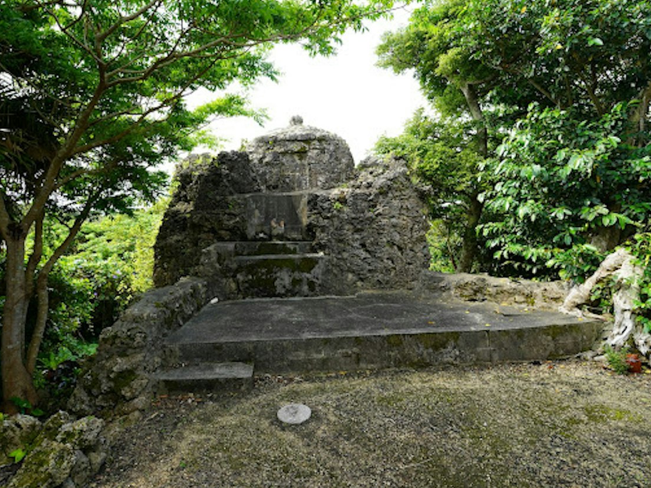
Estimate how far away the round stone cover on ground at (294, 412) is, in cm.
239.1
